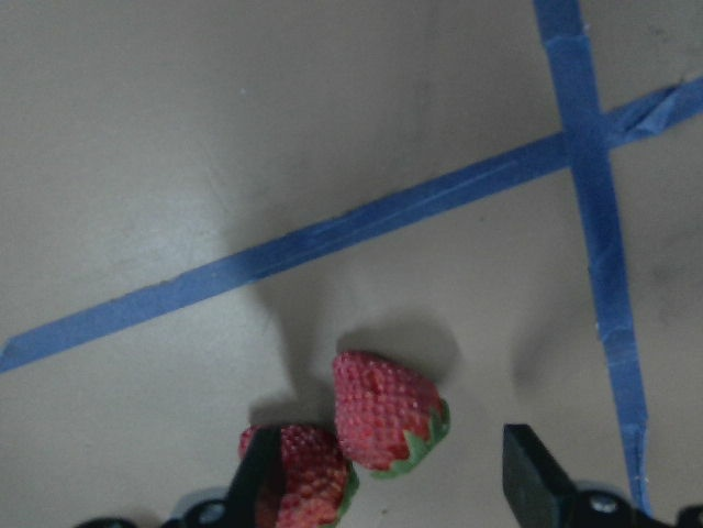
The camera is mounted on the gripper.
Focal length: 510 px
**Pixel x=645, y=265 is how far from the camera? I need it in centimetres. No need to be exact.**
15

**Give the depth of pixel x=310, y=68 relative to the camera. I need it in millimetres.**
122

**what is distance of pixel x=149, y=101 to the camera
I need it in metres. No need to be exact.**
0.12

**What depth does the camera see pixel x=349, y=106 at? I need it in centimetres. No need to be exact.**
13

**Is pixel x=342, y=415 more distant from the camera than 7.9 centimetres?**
Yes.

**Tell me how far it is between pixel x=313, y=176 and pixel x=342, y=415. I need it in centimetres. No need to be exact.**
7

